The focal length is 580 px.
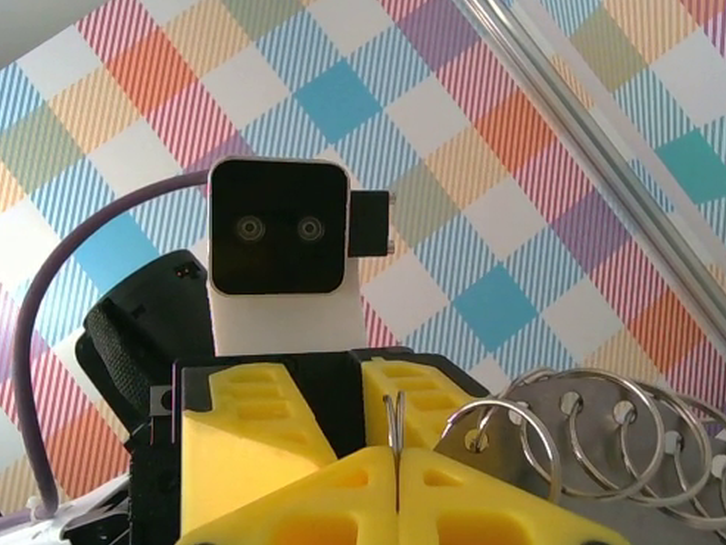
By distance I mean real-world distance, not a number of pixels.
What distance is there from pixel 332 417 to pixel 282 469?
73 mm

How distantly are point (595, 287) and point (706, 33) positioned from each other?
14.00 inches

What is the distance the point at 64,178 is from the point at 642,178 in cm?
75.9

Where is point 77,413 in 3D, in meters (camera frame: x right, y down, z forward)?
(-0.354, 0.175, 0.733)

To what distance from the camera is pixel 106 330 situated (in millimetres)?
240

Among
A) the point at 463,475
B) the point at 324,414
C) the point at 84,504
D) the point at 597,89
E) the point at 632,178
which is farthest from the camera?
the point at 632,178

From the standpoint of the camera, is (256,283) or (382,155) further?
(382,155)

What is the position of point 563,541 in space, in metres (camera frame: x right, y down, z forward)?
(0.022, 0.029, 0.063)

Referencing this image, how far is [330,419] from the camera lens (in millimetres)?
174

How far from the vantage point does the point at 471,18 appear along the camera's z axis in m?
0.80

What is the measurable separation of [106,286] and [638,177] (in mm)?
713

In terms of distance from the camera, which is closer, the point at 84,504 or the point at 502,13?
the point at 84,504

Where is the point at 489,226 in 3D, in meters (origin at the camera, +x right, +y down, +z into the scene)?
(0.173, -0.063, 0.780)

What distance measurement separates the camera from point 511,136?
79.0cm

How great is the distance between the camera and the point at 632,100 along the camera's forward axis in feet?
2.23

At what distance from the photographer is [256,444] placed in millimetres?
105

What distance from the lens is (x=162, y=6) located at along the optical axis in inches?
30.20

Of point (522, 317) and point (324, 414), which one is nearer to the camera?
point (324, 414)

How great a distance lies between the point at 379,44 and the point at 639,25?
33.6 cm

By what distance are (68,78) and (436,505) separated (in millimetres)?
834

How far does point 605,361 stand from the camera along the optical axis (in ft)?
2.55

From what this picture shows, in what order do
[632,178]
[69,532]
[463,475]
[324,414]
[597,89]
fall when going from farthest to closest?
[632,178]
[597,89]
[69,532]
[324,414]
[463,475]

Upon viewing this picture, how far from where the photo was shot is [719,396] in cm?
78.8
